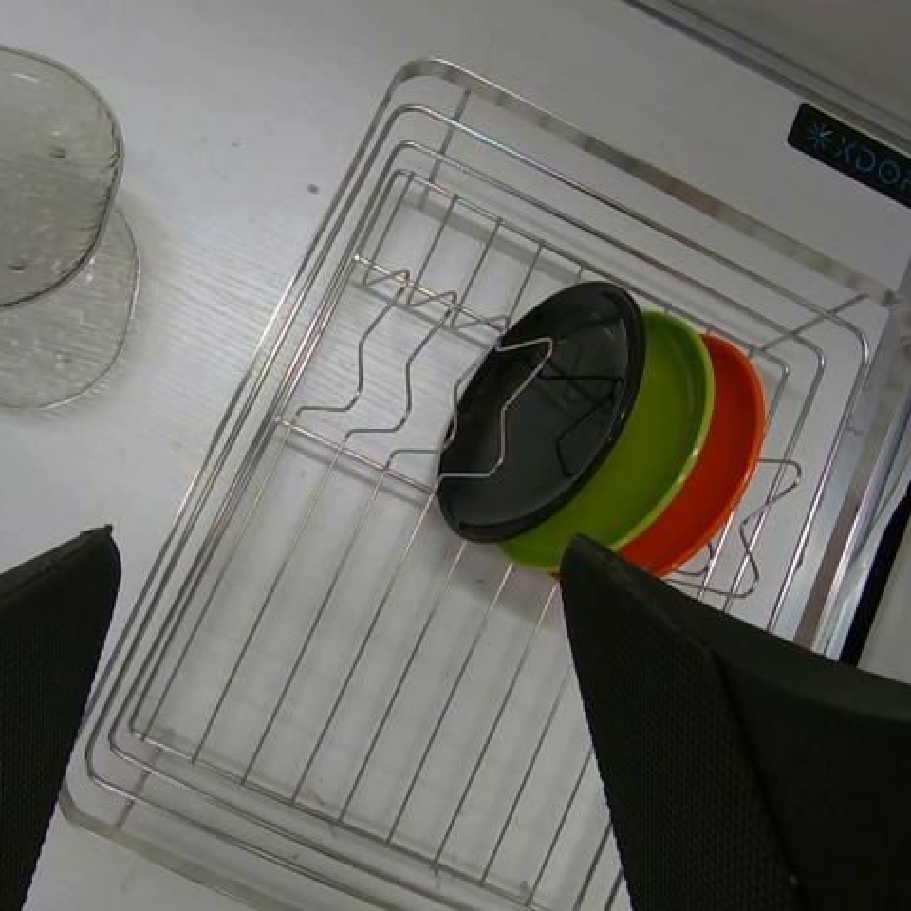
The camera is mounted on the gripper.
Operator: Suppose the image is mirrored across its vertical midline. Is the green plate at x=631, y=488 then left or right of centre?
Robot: left
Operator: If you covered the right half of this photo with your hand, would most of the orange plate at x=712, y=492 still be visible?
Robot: no
